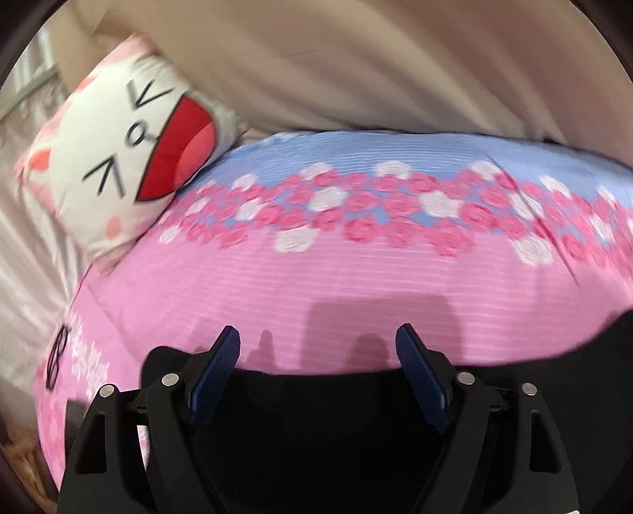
Depth of the white cat-face pillow @ [131, 157] minus depth of the beige backing @ [356, 59]?

5.5 cm

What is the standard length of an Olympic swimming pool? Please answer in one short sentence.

An Olympic swimming pool is 50 metres long.

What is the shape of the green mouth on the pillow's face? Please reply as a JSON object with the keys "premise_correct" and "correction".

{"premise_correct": false, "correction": "The mouth on the pillow's face is red, not green."}

What's the range from the camera to the surface at [412, 432]?

9.7 cm

Is it the spot @ [316, 419] or the surface at [125, 321] that's farther from the camera?

The surface at [125, 321]

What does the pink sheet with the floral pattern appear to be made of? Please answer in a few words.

Woven fabric.

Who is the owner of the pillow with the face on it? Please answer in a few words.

The photo cannot show that.

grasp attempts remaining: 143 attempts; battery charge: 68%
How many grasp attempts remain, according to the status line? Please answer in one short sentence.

There are 143 grasp attempts remaining.

Depth estimate for the surface at [421, 295], please.

14.0 cm

